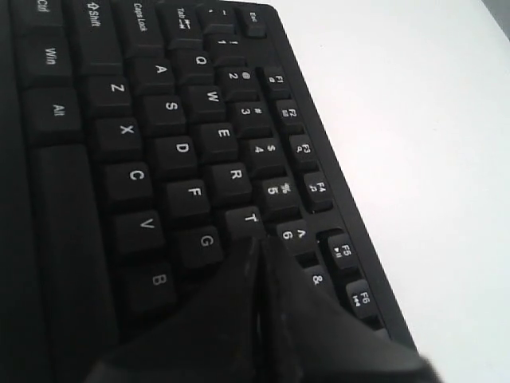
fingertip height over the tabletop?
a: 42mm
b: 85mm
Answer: a
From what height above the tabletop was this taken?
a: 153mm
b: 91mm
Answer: a
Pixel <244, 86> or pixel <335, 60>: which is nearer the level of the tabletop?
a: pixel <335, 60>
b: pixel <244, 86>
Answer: a
